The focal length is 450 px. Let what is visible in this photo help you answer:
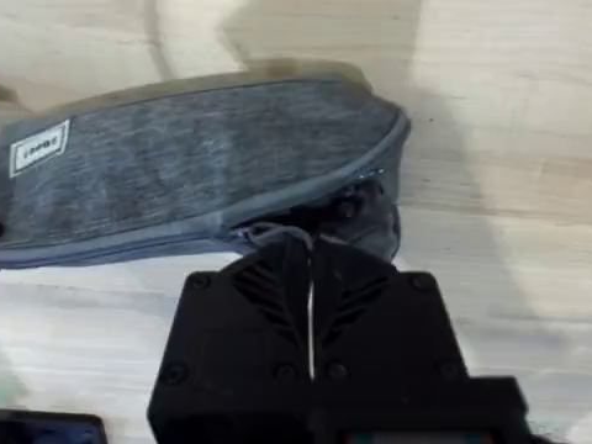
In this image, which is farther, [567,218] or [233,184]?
[567,218]

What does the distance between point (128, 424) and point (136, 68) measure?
0.331 m

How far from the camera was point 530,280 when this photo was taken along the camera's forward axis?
328mm

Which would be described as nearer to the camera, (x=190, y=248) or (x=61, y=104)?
(x=190, y=248)

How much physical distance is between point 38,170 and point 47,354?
0.216m

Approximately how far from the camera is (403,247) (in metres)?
0.314

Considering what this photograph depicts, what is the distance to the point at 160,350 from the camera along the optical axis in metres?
0.372

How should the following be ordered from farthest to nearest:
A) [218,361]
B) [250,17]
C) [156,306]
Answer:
[156,306]
[250,17]
[218,361]

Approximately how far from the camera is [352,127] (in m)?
0.224

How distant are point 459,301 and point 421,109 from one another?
6.19 inches

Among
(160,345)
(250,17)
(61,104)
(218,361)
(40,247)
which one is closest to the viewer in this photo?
(218,361)

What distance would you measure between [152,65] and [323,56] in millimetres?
95

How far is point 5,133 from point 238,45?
0.457 feet

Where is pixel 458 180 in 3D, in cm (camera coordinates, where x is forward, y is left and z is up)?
(28.5, -10.4, 2.6)

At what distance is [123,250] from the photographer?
0.680 ft

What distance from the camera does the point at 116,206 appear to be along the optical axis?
207 mm

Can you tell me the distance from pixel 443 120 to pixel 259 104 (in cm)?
11.2

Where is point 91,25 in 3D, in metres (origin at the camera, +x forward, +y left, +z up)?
(0.241, 0.108, 0.105)

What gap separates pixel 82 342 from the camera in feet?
1.207

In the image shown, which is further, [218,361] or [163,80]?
[163,80]

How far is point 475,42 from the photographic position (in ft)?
0.790

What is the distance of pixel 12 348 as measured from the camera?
1.224 ft

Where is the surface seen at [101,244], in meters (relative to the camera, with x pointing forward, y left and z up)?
(0.202, 0.086, -0.010)
